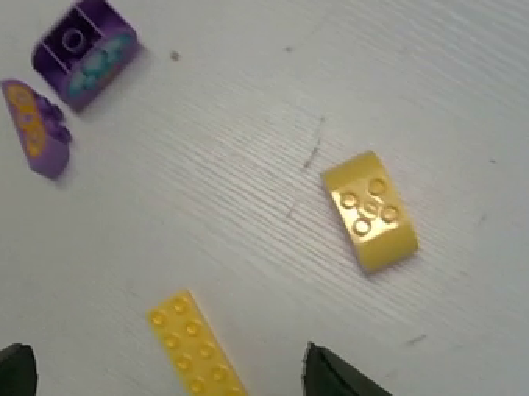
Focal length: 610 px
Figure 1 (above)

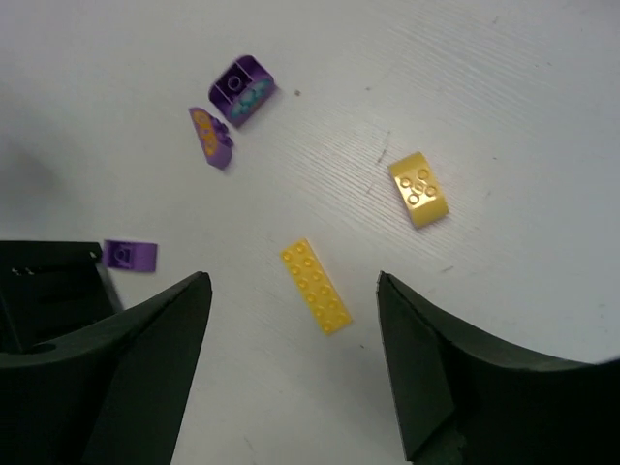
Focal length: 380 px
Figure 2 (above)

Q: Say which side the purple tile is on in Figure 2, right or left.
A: Left
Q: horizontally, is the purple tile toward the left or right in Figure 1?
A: Left
